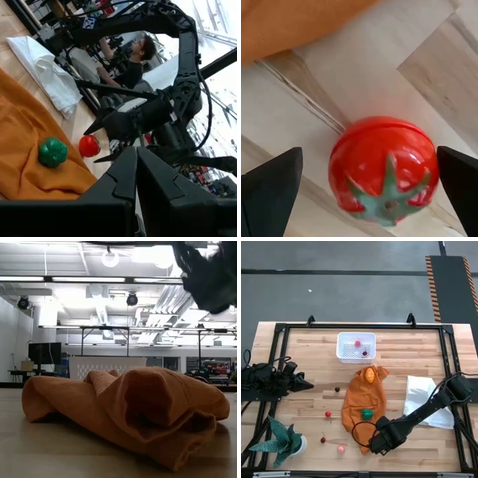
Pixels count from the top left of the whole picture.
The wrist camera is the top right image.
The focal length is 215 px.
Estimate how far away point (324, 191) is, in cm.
14.9
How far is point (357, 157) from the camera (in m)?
0.091
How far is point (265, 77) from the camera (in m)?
0.114
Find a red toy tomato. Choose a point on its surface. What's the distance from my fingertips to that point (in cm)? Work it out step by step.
Where the fingertips would meet: at (373, 154), depth ≈ 10.9 cm
Red toy tomato: at (384, 171), depth ≈ 8.8 cm
Ahead = object depth - fingertip depth = 8.8 - 10.9 = -2.1 cm
Right of the fingertips ≈ 0.3 cm
Down from the fingertips ≈ 0.4 cm
Distance = √(ahead² + right² + down²) = √((-2.1)² + 0.3² + 0.4²) = 2.2 cm
